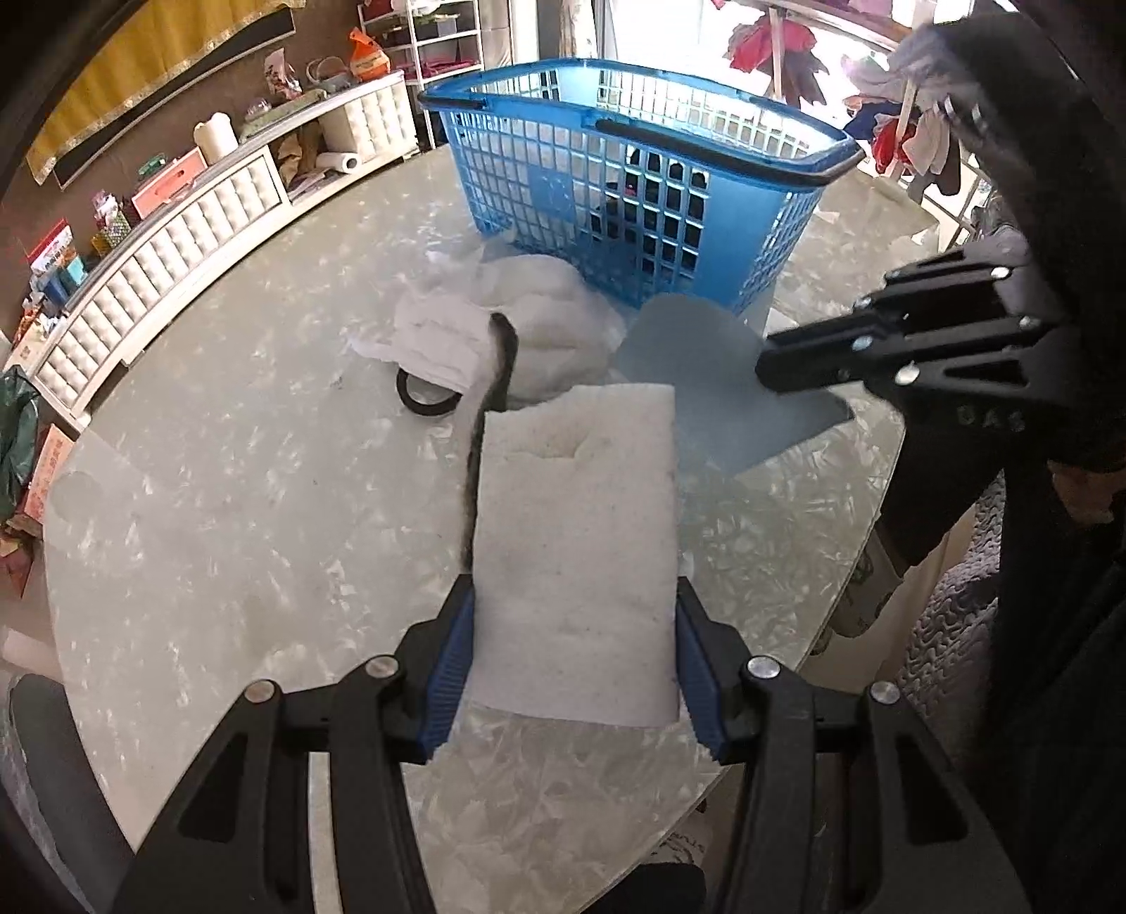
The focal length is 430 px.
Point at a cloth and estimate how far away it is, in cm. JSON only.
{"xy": [576, 496], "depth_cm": 11.8}
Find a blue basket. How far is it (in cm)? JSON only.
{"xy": [654, 179], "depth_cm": 16.4}
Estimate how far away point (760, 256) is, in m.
0.179
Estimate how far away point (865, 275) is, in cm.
30.4
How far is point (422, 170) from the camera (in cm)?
40.3
